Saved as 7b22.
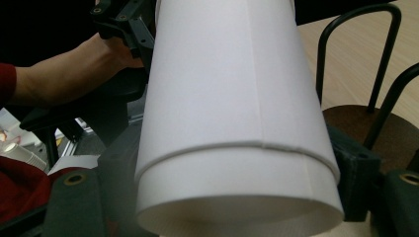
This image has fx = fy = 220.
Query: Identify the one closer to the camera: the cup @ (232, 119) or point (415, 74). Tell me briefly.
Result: The cup @ (232, 119).
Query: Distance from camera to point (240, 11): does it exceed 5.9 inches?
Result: no
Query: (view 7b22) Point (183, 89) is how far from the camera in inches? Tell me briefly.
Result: Close to 2.4 inches.
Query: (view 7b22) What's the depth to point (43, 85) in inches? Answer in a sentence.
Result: Its depth is about 14.7 inches.
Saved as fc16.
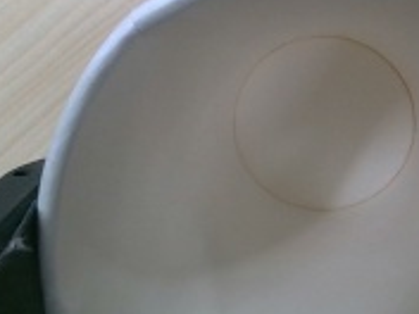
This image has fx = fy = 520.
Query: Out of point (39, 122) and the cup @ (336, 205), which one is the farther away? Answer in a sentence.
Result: It's point (39, 122).
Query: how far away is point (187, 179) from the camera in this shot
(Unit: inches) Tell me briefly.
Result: Somewhere near 4.2 inches.
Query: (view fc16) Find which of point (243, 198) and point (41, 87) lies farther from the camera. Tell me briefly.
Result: Probably point (41, 87).
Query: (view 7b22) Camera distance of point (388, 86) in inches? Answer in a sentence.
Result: It's roughly 11.2 inches from the lens.
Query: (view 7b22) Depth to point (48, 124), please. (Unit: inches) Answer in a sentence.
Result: Point (48, 124) sits about 16.9 inches away.
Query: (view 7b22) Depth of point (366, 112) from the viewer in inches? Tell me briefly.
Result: Roughly 9.7 inches.
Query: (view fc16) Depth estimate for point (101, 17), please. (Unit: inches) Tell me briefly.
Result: Close to 10.7 inches.
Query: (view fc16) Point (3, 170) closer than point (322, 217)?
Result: no
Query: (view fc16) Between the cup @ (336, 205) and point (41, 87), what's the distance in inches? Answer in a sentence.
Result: I get 7.4 inches.
